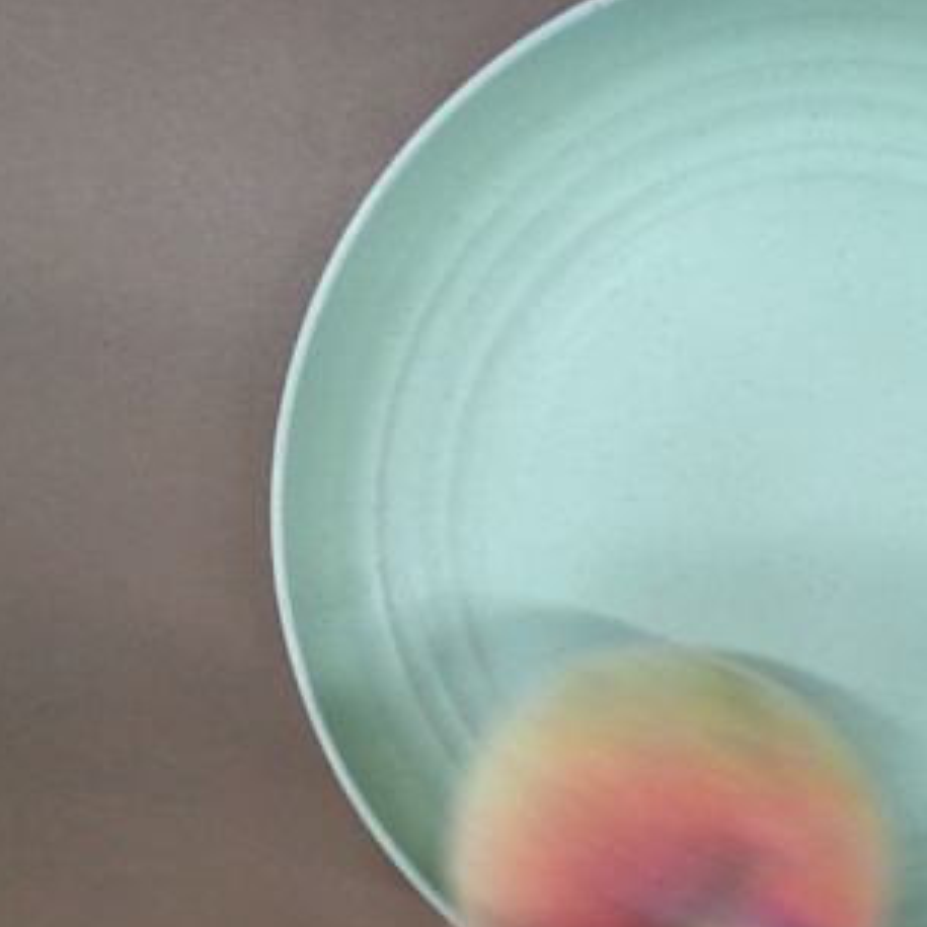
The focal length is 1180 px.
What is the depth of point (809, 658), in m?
0.261
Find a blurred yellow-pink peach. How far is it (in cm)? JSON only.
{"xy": [670, 855], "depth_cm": 21.8}
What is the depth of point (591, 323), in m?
0.256
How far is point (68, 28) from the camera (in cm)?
26.3
